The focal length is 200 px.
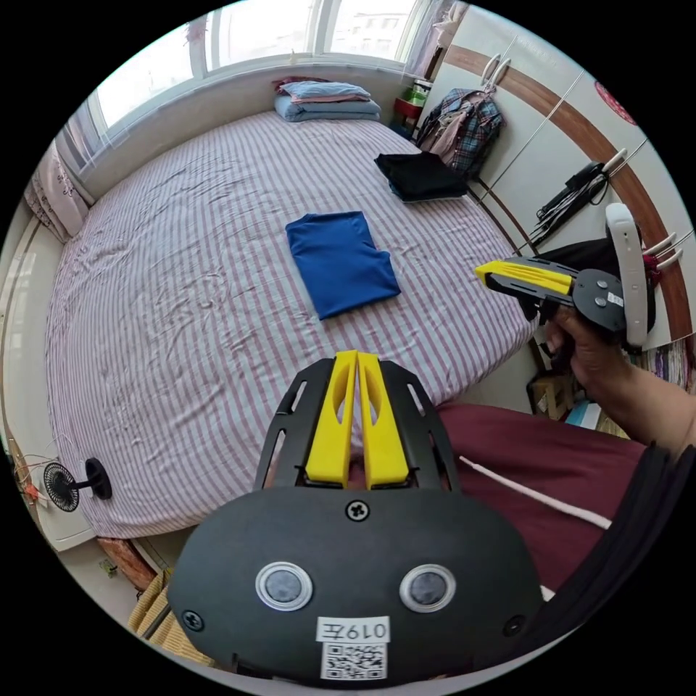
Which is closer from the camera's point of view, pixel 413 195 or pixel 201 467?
pixel 201 467

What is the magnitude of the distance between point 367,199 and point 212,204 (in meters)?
0.652

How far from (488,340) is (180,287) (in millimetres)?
1104

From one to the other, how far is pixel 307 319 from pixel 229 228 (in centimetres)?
48.0

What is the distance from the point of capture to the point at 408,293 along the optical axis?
630 mm

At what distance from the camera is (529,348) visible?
4.908ft

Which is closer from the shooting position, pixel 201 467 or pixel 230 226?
pixel 201 467

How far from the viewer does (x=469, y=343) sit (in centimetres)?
62.7

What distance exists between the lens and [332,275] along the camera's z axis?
589mm

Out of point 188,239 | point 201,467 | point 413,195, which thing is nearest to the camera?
point 201,467

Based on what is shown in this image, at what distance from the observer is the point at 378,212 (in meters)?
0.682

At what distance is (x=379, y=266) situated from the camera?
59.3 centimetres

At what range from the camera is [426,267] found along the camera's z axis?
0.657 metres

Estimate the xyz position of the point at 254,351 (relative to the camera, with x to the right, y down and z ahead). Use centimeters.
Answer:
(-26.9, -0.4, 54.2)

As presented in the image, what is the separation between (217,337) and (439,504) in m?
0.653

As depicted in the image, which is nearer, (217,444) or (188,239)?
(217,444)

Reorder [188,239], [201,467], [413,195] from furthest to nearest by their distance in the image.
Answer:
[413,195], [188,239], [201,467]

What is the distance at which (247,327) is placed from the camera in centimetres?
54.7

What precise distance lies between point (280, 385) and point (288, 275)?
32.9cm

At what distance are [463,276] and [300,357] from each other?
649 millimetres

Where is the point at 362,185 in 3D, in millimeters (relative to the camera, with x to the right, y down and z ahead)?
(55, -710, 701)

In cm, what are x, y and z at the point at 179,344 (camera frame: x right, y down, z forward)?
(-53.9, -2.5, 51.1)

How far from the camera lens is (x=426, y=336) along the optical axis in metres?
0.612
